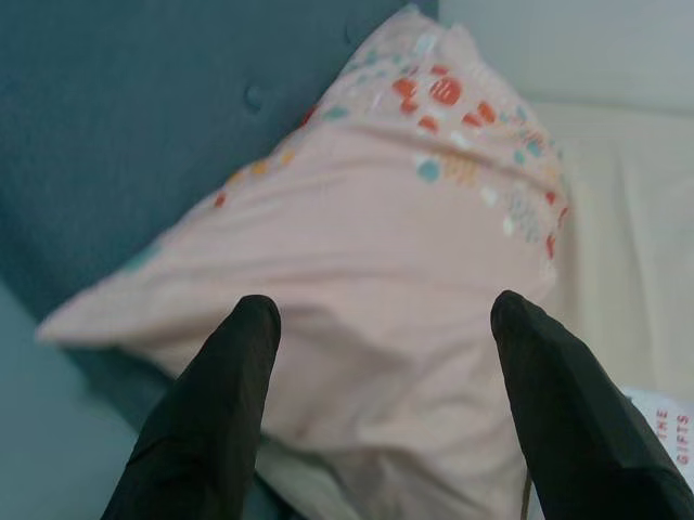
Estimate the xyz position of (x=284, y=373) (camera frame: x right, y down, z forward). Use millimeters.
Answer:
(-44, 78, 299)

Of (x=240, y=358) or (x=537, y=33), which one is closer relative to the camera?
(x=240, y=358)

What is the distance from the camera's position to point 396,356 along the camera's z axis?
0.962 ft

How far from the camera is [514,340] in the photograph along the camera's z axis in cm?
9.7

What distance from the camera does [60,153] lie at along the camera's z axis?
25.1cm

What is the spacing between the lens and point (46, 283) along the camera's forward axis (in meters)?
0.278

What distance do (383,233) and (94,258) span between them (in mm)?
199

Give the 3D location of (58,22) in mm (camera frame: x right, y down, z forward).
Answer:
(-157, -127, 237)

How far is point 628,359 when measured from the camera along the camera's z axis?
47.4 cm

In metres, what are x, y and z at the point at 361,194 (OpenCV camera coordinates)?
(0.009, -0.052, 0.359)

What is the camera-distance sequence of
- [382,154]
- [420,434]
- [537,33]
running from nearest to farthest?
[420,434]
[382,154]
[537,33]

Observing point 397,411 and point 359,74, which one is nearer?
point 397,411

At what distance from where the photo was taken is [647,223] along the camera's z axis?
24.51 inches

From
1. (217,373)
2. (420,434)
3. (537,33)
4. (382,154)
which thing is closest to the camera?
(217,373)

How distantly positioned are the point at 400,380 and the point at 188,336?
5.56 inches

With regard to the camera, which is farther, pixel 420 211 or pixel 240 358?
pixel 420 211

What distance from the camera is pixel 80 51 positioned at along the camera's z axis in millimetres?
251

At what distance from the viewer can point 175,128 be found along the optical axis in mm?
321

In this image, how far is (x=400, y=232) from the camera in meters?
0.351

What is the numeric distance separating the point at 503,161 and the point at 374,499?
0.355m

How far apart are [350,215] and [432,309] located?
0.094 meters

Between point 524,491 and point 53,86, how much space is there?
1.450ft

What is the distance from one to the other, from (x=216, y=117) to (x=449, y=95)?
266 mm
